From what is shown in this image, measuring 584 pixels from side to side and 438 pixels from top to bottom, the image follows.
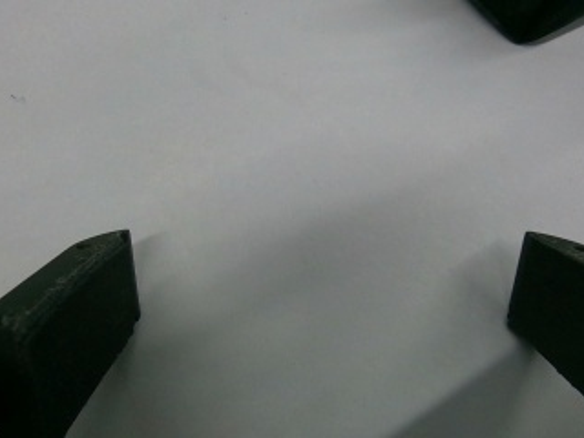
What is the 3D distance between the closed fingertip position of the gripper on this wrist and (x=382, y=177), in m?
0.026

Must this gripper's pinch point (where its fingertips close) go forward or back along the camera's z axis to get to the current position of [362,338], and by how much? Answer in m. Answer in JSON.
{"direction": "back", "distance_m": 0.017}

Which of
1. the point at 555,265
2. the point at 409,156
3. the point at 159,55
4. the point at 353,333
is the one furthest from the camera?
the point at 159,55

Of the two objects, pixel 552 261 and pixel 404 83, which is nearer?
pixel 552 261

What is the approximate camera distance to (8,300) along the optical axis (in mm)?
60

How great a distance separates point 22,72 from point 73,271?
10.9 centimetres

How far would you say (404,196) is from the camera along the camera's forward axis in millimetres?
113

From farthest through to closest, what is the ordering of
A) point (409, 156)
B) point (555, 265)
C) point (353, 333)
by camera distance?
point (409, 156)
point (353, 333)
point (555, 265)

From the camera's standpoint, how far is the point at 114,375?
0.298 feet

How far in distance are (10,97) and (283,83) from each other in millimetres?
93

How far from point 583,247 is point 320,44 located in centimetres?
10.6

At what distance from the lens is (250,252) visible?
0.106 meters

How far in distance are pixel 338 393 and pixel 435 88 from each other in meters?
0.100

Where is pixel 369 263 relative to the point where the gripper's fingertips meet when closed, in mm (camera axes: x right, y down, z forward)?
(11, 5, -8)

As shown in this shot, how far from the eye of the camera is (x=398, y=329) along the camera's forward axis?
96 millimetres

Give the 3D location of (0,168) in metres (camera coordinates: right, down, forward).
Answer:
(-0.089, -0.015, 0.119)

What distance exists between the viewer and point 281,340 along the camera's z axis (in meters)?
0.095

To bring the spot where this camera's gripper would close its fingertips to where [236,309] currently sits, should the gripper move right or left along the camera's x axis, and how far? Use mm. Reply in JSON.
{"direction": "left", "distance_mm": 23}

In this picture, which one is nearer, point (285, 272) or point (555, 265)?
point (555, 265)

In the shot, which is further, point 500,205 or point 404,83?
point 404,83

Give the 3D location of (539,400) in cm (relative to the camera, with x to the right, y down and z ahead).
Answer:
(5.2, 3.8, 8.3)

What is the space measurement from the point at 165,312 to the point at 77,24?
0.121 m

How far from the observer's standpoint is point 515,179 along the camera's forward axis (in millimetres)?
115

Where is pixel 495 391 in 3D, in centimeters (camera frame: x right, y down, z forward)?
(4.6, 3.9, 9.0)

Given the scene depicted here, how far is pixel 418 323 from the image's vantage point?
0.097 m

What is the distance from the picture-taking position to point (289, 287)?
101 mm

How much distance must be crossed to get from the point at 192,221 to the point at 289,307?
0.036 m
